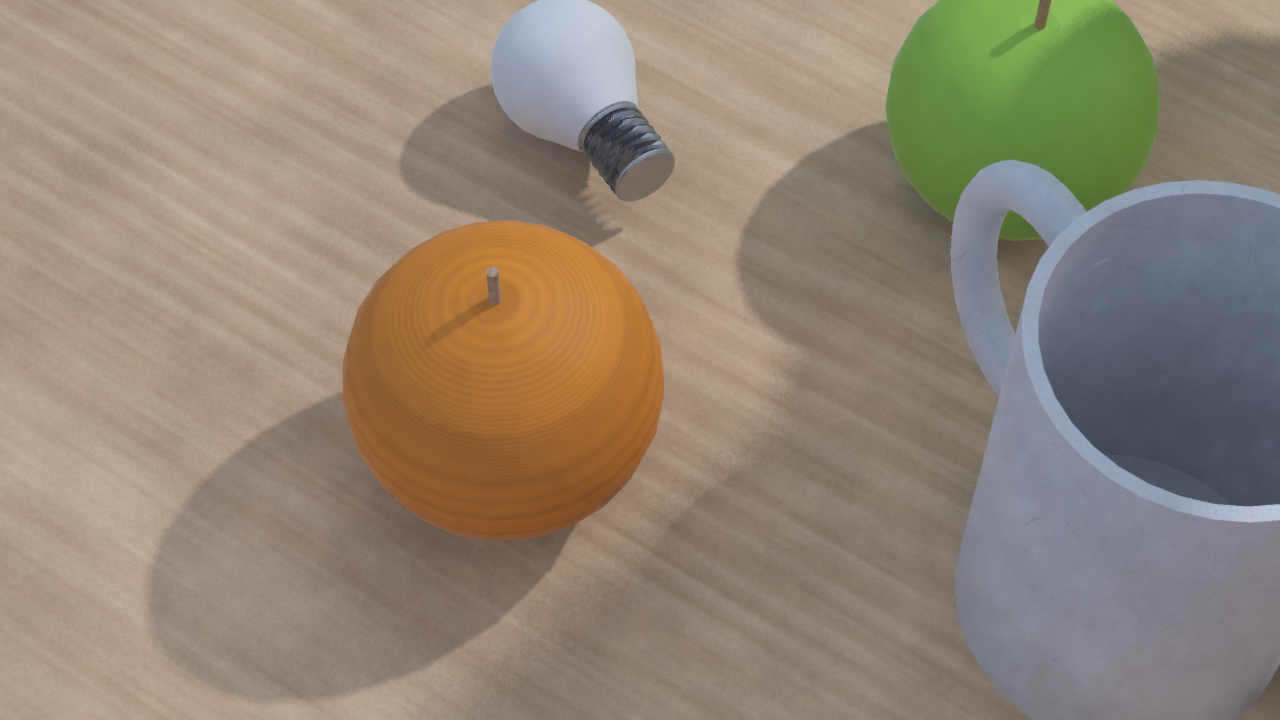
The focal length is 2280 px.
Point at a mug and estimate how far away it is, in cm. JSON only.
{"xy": [1161, 400], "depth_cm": 48.5}
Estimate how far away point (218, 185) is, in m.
0.55
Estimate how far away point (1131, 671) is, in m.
0.44
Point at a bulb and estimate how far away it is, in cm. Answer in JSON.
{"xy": [580, 91], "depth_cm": 53.0}
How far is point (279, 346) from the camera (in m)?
0.53
